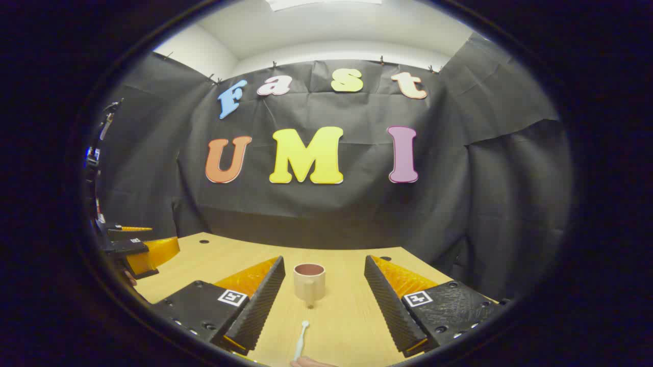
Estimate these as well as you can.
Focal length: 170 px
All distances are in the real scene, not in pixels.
- distance between the point at x=444, y=268 and the point at x=403, y=181: 604 millimeters
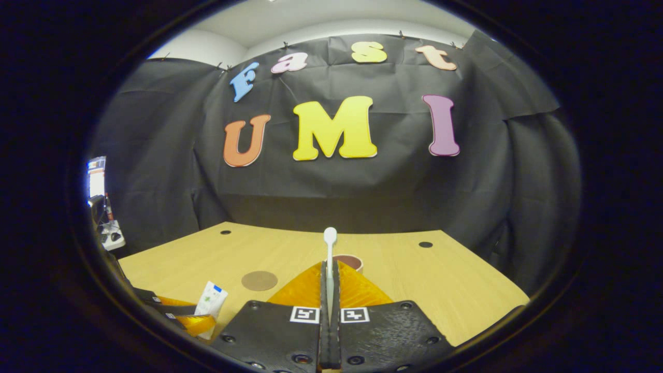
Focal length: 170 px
- distance between the point at x=239, y=80 and the point at x=240, y=206: 972 millimeters
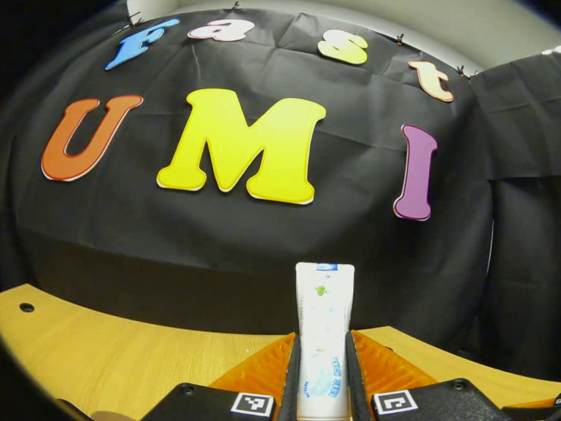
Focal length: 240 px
- distance between the point at x=355, y=150 and the point at x=248, y=276: 414 millimeters
